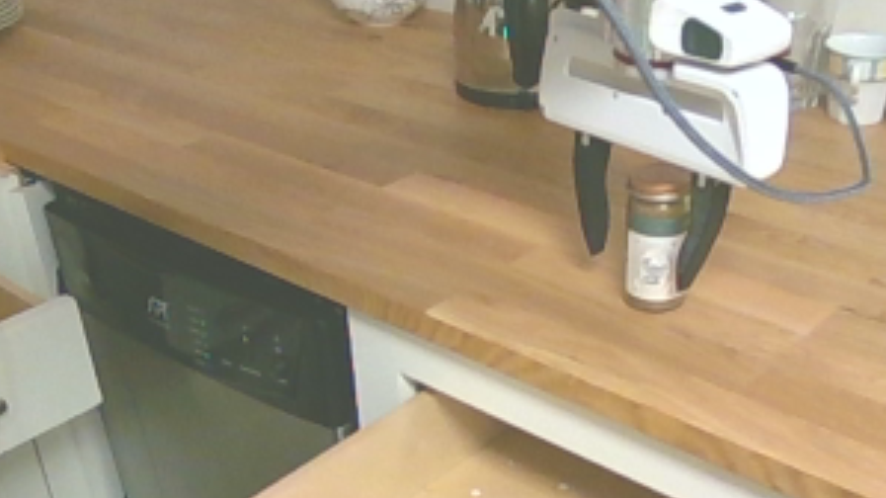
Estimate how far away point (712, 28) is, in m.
0.717
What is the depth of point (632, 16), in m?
0.744
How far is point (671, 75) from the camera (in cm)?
77.0
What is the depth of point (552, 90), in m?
0.854
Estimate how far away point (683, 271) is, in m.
0.833
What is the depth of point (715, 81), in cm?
73.5
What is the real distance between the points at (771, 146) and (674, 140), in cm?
7.0
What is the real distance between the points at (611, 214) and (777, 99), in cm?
18.3
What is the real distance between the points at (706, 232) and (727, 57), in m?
0.139
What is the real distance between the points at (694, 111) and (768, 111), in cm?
5.2
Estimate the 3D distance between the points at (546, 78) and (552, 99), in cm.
1.6
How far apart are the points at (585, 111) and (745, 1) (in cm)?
14.1
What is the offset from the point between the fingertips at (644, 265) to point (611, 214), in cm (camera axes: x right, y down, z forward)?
-2.3, -4.0, 1.4
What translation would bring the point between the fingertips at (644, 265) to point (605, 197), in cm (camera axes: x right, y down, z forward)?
-2.9, -5.2, 0.1
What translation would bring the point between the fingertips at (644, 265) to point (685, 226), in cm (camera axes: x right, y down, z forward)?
2.2, -2.2, -5.9
